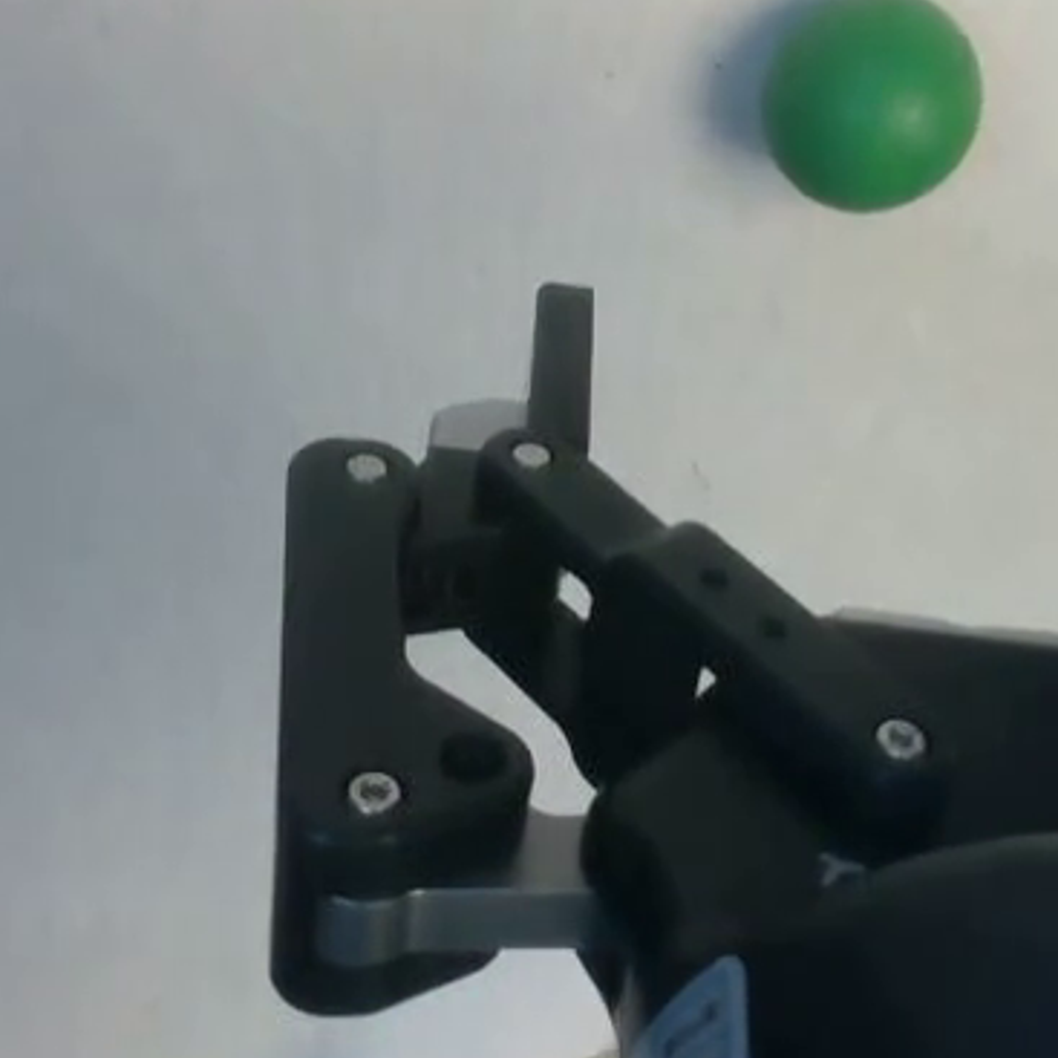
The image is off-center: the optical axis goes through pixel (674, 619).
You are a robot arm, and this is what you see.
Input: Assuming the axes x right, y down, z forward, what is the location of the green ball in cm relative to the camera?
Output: (3.8, -10.0, 34.1)
